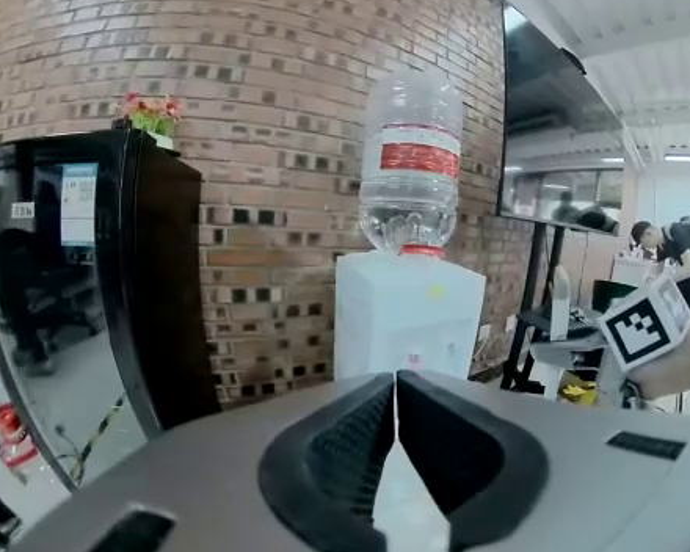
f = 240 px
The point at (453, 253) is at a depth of 98.9 centimetres.
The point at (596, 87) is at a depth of 119.1 centimetres.
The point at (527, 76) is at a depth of 43.0 centimetres.
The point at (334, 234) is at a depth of 80.7 centimetres.
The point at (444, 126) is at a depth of 42.8 centimetres.
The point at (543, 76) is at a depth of 44.1 centimetres.
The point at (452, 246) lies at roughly 97.6 centimetres from the camera.
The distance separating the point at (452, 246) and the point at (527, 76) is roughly 73.4 centimetres.
